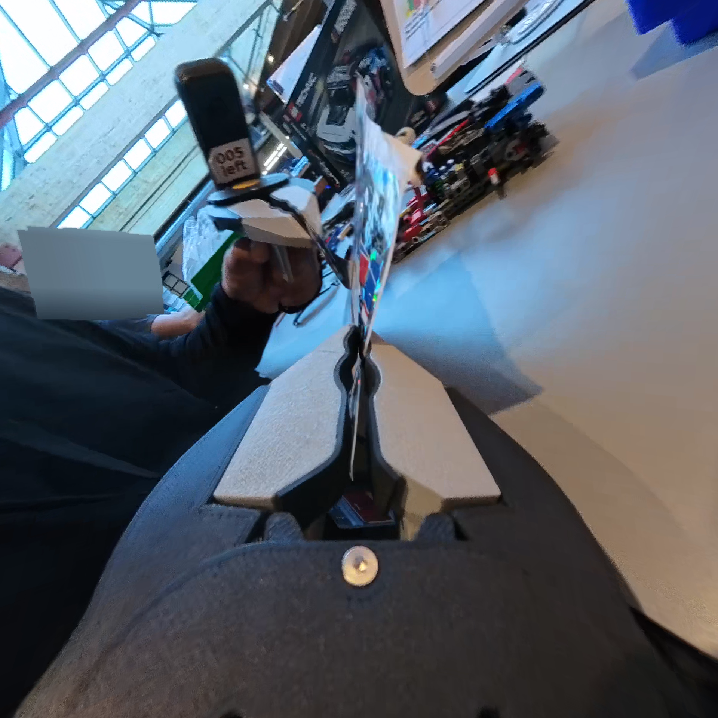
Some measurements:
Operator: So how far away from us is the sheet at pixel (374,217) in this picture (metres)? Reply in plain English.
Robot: From the viewpoint of this photo, the sheet at pixel (374,217) is 0.102 m away.
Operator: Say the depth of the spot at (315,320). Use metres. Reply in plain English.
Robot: The distance between the lens and the spot at (315,320) is 0.441 m.
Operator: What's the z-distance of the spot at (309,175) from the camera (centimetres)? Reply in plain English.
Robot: The spot at (309,175) has a depth from the camera of 205.7 cm.
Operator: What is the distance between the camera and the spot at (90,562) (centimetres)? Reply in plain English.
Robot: In camera coordinates, the spot at (90,562) has a depth of 19.1 cm.
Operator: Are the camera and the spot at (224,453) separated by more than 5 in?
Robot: no
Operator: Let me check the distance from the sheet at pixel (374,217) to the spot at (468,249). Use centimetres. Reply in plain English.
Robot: The real-world distance between the sheet at pixel (374,217) and the spot at (468,249) is approximately 17.9 cm.
